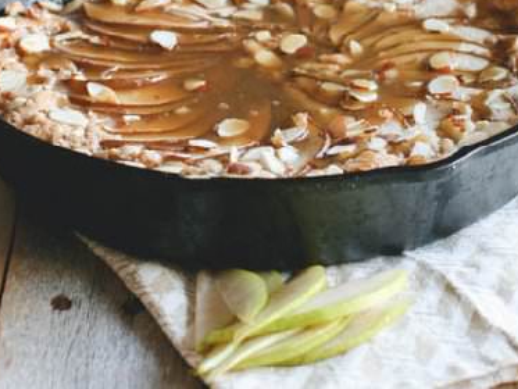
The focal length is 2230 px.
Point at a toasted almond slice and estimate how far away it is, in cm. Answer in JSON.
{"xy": [457, 61], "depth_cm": 88.8}
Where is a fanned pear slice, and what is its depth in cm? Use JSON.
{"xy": [342, 300], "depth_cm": 78.9}
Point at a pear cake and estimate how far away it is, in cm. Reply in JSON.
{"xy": [272, 60], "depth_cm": 89.1}
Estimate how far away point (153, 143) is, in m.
0.837
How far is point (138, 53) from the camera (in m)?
0.902
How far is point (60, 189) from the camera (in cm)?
80.5
